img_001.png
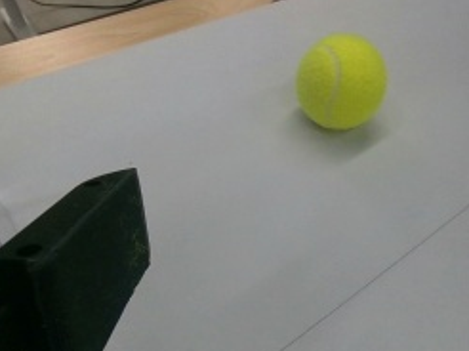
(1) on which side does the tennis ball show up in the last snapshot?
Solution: right
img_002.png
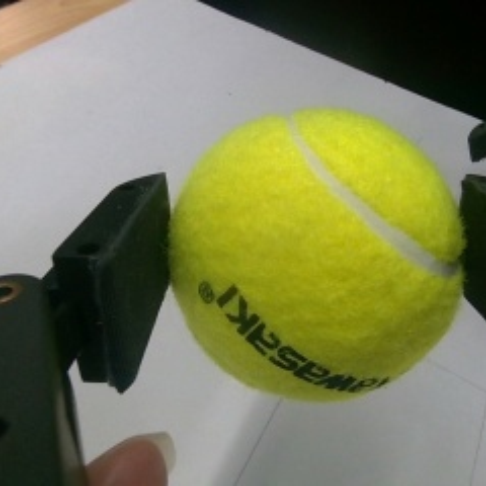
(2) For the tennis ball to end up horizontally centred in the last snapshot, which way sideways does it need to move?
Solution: left
